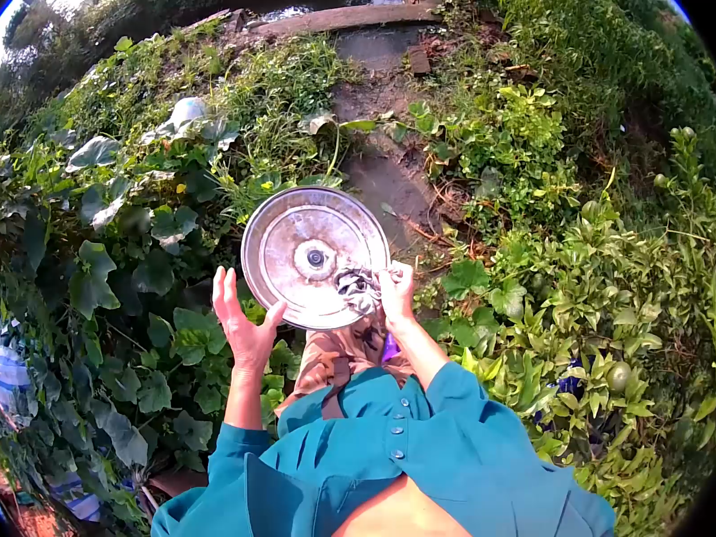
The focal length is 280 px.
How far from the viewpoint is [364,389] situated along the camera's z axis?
40.8 centimetres

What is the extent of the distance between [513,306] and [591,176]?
1.310m

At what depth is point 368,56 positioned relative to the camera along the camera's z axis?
4.735 ft

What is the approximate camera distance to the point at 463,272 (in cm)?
102.1

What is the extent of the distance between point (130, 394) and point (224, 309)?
95.7 cm

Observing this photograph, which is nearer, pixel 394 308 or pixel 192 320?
pixel 394 308

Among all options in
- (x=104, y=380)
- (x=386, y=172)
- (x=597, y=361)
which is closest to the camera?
(x=597, y=361)

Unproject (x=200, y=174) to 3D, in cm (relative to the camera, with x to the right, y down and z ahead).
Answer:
(-78.2, -47.2, 115.2)

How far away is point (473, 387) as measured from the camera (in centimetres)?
32.8

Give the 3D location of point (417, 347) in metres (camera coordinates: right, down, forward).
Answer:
(0.091, 0.120, 0.401)

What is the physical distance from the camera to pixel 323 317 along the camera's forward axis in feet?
1.482

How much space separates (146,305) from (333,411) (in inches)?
44.42

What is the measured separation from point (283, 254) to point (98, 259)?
33.45 inches

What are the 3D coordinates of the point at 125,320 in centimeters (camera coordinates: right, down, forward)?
(-112.5, 25.9, 96.8)

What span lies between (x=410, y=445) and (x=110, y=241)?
1.351m

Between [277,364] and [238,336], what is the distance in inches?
32.55

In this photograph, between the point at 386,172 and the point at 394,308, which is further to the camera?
the point at 386,172

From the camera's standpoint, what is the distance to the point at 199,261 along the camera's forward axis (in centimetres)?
119.6

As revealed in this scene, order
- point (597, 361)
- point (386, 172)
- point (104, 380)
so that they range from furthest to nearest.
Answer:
point (386, 172), point (104, 380), point (597, 361)

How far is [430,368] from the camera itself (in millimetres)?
384

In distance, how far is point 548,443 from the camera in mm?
316

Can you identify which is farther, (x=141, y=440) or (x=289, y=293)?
(x=141, y=440)

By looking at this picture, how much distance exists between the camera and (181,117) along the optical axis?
101.7 centimetres
